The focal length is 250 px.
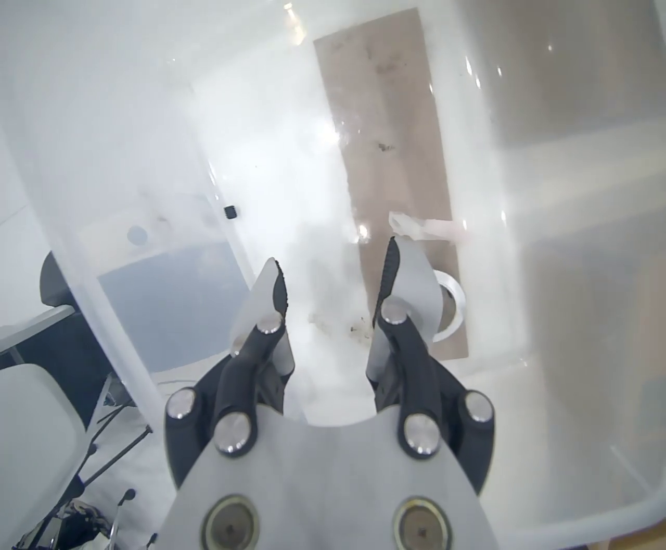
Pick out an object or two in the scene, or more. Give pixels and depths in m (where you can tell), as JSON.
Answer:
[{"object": "metal ring", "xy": [454, 308]}, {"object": "brown strip", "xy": [386, 129], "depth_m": 0.143}]

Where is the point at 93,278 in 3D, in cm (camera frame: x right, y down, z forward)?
(-20.7, 1.1, 20.2)

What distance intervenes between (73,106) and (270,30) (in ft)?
0.525

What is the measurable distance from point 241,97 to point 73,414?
0.446 metres

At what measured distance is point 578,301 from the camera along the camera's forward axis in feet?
0.501

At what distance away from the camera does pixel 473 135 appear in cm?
13.7

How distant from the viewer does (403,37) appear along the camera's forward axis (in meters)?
0.129

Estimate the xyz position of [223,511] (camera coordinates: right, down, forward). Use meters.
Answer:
(-0.021, 0.048, 0.045)

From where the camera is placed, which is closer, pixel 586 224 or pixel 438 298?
pixel 438 298

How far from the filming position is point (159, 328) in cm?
20.5

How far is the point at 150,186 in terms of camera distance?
0.173 m

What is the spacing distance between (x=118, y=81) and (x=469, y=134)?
231 mm

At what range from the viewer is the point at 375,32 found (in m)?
0.130

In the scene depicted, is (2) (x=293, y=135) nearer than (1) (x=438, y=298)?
No

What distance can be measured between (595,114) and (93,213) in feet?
1.129

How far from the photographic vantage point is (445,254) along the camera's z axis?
15.7cm

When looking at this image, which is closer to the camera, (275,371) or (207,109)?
(275,371)

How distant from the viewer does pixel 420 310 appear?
9.4 cm
